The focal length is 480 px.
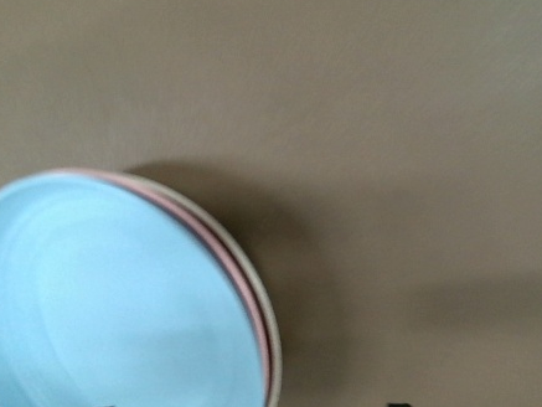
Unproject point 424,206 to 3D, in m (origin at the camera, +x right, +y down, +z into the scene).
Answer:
(0.079, 0.002, 0.245)

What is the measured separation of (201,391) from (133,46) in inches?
7.87

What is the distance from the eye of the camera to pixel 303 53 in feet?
0.83

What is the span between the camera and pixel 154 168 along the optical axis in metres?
0.28

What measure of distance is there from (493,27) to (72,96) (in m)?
0.23

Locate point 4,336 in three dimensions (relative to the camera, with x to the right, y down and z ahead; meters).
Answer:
(-0.159, 0.080, 0.283)

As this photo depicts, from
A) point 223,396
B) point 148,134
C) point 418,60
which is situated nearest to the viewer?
point 418,60

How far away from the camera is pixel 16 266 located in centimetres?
27.8

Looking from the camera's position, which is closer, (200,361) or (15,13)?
(200,361)

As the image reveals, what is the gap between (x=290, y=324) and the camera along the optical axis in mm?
270

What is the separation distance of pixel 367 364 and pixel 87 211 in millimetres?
177

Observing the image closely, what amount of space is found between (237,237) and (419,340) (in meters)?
0.12

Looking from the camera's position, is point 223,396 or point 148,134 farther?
point 148,134

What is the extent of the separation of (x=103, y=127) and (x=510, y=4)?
0.22 metres

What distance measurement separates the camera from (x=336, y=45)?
24.8cm

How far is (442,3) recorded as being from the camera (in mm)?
230

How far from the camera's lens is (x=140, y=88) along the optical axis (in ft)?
0.93

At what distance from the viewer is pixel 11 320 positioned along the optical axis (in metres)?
0.28

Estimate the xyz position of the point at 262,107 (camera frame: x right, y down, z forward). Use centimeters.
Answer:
(-0.4, -5.1, 26.4)

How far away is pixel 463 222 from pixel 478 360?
75 mm

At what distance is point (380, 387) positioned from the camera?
26.5cm

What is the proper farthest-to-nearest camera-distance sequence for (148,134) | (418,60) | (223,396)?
(148,134) > (223,396) > (418,60)

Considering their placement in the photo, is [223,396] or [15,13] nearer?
[223,396]
